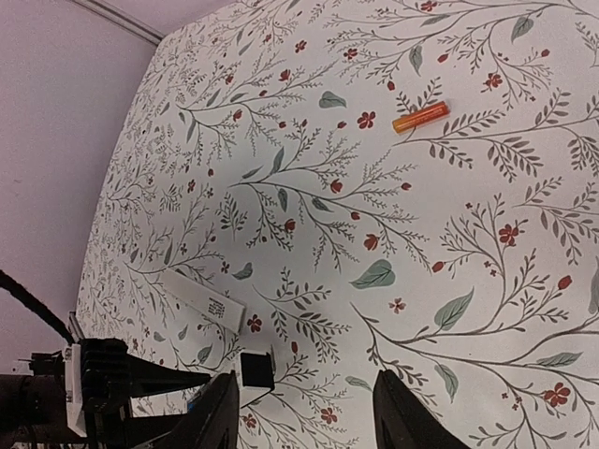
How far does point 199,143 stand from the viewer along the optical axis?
393mm

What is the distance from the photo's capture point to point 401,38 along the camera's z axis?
24.2 centimetres

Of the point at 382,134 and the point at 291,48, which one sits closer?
the point at 382,134

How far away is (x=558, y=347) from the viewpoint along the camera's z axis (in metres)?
0.135

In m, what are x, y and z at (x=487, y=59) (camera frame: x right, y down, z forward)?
(0.142, -0.125, 0.193)

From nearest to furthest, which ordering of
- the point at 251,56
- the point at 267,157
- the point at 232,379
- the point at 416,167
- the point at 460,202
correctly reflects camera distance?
the point at 232,379, the point at 460,202, the point at 416,167, the point at 267,157, the point at 251,56

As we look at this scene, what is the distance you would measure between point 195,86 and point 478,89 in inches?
15.82

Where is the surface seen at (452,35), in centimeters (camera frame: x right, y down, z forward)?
(12.6, -15.6, 21.3)

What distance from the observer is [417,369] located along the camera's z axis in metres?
0.185

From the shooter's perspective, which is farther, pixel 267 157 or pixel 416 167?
pixel 267 157

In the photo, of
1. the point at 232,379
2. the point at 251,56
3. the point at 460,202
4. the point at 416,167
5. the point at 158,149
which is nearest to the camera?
the point at 232,379

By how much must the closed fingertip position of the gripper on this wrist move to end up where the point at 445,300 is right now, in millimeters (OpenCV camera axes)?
(91, -3, 93)

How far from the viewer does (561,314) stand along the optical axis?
0.456ft

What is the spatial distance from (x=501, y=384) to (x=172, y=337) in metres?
0.343

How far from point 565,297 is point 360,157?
17.9 centimetres

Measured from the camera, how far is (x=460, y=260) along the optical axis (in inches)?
7.28

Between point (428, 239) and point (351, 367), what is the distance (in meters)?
0.105

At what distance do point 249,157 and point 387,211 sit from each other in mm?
165

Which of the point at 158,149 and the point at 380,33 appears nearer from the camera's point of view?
the point at 380,33

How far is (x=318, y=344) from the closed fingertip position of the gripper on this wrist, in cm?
14.7

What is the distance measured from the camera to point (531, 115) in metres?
0.169

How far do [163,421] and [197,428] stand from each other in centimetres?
17.1

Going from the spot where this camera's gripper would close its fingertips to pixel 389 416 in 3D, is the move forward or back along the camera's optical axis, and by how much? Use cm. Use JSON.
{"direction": "back", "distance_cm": 2.0}

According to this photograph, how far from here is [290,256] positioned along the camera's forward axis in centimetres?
26.7

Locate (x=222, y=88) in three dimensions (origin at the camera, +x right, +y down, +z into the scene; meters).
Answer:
(-0.105, -0.180, 0.392)

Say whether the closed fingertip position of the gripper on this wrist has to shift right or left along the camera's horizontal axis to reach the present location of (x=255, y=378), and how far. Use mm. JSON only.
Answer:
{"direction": "left", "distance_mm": 40}

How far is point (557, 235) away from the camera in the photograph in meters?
0.150
